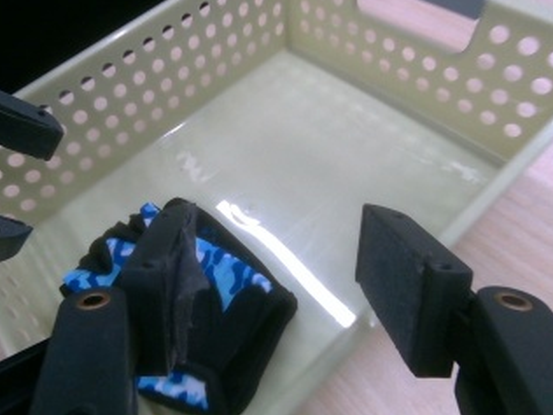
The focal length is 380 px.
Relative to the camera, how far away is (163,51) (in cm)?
23.7

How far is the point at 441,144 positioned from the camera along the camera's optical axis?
0.835ft

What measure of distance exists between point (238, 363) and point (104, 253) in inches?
3.83

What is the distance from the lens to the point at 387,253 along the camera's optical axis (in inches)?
3.50

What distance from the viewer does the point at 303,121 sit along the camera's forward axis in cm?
27.3

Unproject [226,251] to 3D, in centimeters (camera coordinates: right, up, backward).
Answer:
(-2.7, -2.4, -20.6)

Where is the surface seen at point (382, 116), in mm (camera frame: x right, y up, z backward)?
(72, 63, -270)

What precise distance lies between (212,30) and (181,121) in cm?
6.7

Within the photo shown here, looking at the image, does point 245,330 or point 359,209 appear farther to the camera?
point 359,209

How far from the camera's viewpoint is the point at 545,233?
0.719 feet

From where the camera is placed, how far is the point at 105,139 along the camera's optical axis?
0.797 ft

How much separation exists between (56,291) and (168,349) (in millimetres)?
187

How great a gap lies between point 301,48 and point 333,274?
0.19 meters

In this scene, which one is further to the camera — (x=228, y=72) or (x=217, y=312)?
(x=228, y=72)

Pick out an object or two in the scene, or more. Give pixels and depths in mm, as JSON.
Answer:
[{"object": "pale yellow perforated basket", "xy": [135, 83], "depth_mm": 235}, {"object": "blue camouflage fingerless glove", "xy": [244, 300], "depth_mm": 185}]

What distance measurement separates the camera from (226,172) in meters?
0.26

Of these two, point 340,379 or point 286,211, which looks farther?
point 286,211

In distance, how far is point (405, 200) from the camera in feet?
0.77
